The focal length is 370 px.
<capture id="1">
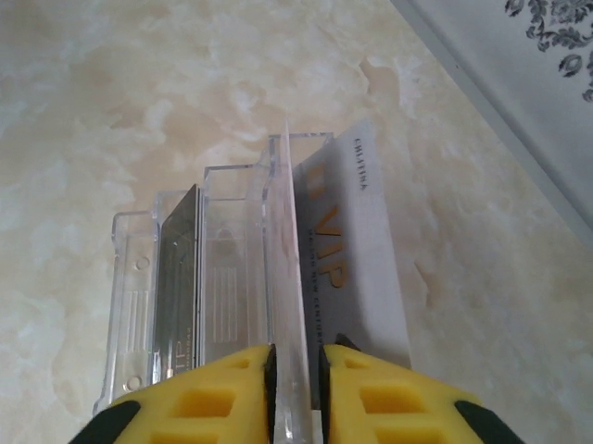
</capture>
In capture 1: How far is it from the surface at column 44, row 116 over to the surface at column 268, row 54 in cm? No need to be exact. 15 cm.
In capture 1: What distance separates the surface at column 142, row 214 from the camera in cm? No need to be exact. 21 cm.
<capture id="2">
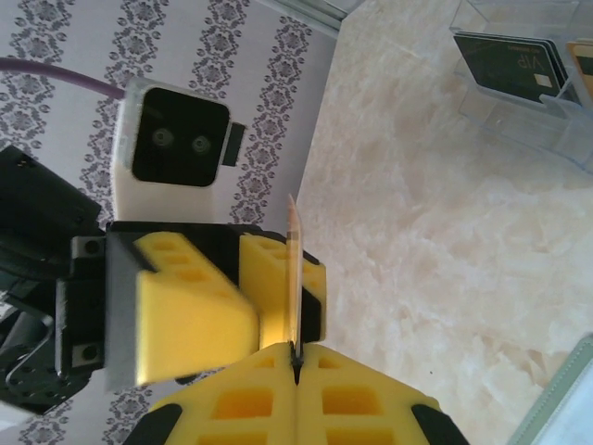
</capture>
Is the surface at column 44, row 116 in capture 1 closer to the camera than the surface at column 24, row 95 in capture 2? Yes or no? Yes.
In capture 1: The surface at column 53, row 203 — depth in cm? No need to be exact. 21 cm.
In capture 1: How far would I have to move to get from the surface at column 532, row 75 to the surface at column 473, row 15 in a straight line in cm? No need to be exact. 7 cm.
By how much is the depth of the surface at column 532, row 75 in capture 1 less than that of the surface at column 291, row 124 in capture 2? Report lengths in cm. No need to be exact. 48 cm.
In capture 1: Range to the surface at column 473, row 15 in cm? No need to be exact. 28 cm.
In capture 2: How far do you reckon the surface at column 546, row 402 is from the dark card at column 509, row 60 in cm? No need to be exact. 21 cm.
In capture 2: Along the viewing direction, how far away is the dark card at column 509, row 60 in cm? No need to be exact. 23 cm.
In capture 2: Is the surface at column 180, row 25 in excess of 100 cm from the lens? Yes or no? No.
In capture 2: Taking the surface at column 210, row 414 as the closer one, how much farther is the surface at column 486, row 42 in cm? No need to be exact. 17 cm.
